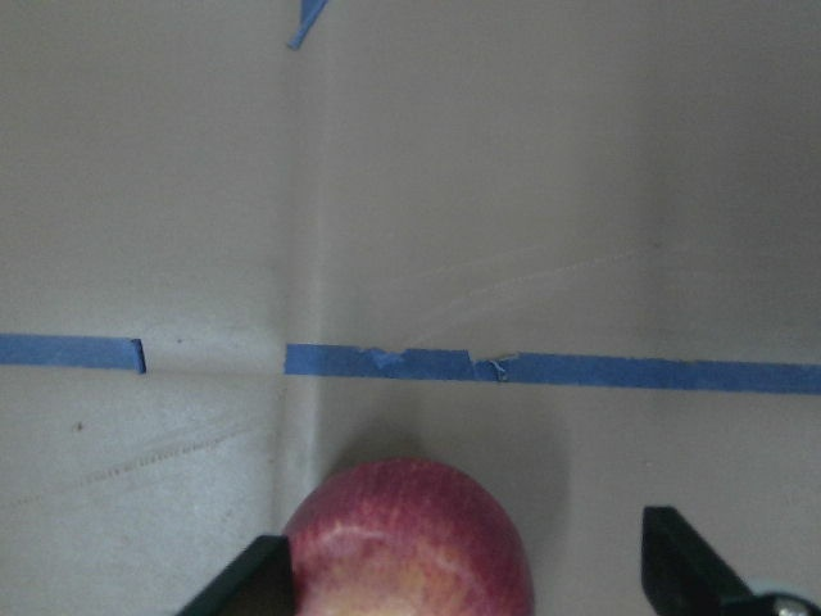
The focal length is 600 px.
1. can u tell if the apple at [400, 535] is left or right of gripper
left
